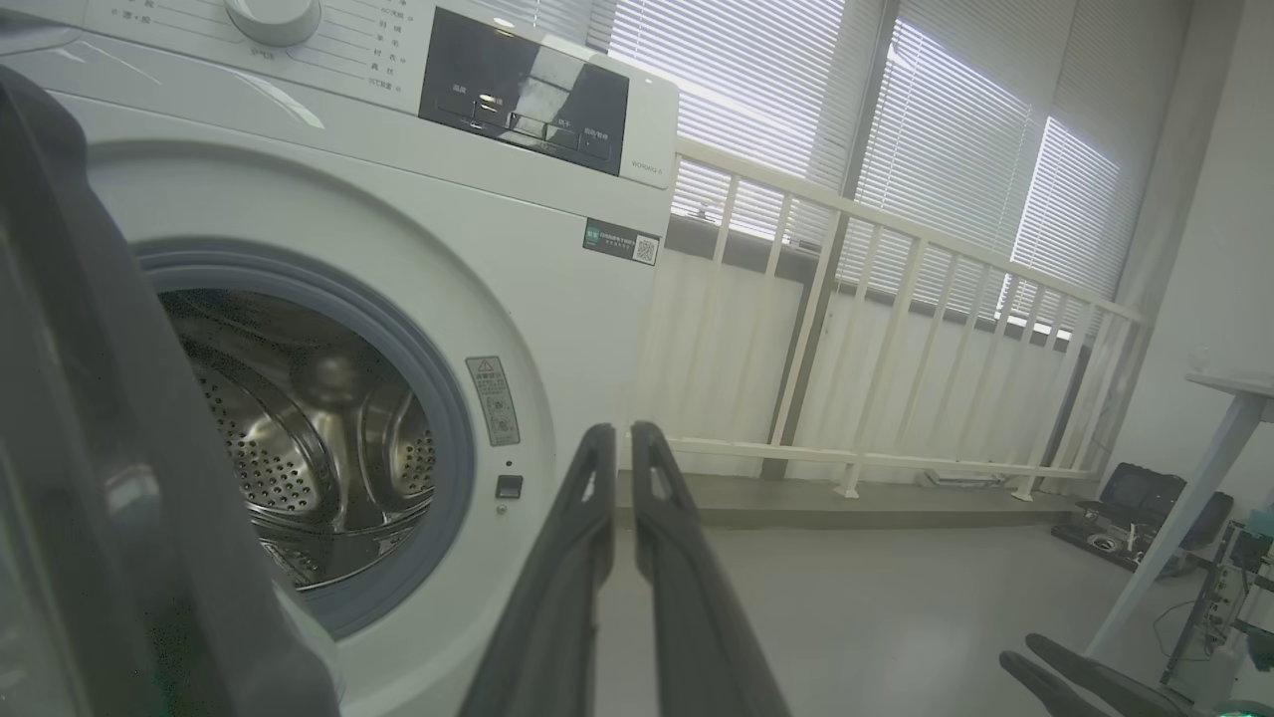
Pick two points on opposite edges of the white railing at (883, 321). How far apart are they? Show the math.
Actual size ≈ 92.9 cm
Opposite edges: (834, 470), (916, 223)
Size in the image = sqrt((916 - 834)^2 + (470 - 223)^2) = 260 px
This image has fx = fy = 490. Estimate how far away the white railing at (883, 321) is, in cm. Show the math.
Depth = focal length * actual size / size in the image = 490 * 92.9 / 260 = 175.1 cm
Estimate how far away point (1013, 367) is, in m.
2.175
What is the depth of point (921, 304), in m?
1.879
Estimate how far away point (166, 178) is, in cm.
30.7
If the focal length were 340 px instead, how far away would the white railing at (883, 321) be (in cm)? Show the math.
Depth = focal length * actual size / size in the image = 340 * 92.9 / 260 = 121.5 cm
